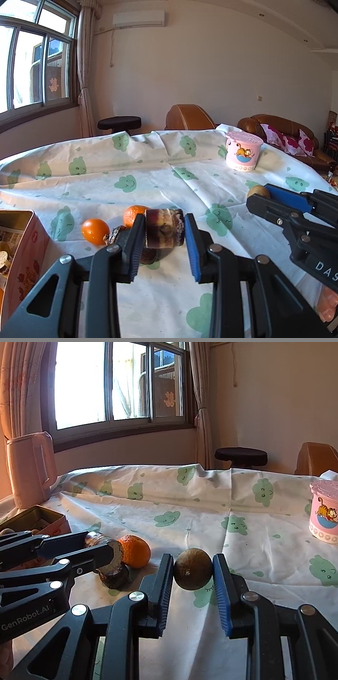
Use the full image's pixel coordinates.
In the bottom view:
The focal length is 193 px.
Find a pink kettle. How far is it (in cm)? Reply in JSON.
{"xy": [30, 468], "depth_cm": 40.7}
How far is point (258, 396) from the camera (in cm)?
201.7
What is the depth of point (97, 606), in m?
0.177
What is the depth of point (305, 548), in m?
0.255
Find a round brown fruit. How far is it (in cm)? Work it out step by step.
Position in the image: (193, 568)
Endpoints: (193, 547), (193, 590)
Apparent span = 590 - 547 = 43 px
Real span ~ 2.7 cm
Distance = focal length * real span / apparent span = 193 * 2.7 / 43 = 12.1 cm
